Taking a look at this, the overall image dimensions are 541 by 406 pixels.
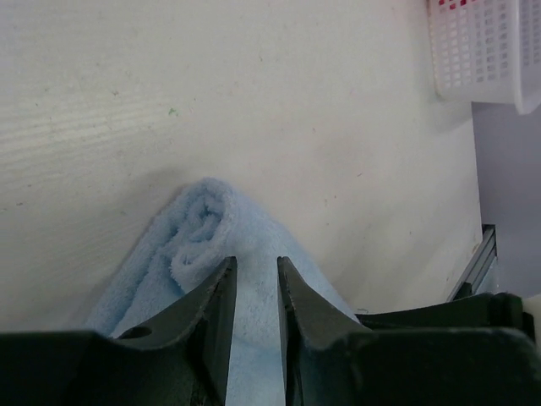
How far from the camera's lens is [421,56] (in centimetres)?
43.6

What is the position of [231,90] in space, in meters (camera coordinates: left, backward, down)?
(0.031, -0.224, -0.078)

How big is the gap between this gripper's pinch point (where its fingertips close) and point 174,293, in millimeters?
62

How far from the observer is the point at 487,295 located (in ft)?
0.638

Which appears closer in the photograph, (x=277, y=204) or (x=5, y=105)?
(x=5, y=105)

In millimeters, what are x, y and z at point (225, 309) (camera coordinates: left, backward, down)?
(14, -88, 28)

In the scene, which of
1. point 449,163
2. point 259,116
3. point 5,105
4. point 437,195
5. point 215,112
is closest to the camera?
point 5,105

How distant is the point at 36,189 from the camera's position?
0.150m

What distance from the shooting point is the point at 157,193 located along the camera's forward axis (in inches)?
7.48

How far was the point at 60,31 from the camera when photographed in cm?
15.5

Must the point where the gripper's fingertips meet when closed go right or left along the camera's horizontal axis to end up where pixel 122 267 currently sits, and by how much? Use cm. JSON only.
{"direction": "left", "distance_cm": 7.5}

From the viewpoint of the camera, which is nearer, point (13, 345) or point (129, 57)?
point (13, 345)

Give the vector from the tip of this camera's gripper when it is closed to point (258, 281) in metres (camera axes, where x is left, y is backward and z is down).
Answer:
(0.002, -0.043, 0.019)

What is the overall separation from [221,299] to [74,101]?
13.0 cm

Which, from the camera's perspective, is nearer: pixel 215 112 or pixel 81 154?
pixel 81 154

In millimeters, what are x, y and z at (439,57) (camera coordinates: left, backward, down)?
(-226, -451, -205)

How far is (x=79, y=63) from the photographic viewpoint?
160mm

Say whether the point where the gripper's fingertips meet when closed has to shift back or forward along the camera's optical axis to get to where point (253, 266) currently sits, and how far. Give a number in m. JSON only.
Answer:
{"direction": "forward", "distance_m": 0.040}

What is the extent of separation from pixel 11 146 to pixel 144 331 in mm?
125

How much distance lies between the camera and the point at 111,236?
173mm

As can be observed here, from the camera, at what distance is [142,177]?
0.184 metres

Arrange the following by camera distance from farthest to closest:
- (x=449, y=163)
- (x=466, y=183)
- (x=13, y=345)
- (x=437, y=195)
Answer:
(x=466, y=183), (x=449, y=163), (x=437, y=195), (x=13, y=345)

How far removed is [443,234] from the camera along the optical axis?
513 mm

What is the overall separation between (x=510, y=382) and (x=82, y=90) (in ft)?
0.627

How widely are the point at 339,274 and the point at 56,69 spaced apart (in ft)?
0.879

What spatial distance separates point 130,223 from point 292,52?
18.4 cm

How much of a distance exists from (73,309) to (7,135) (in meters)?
0.086
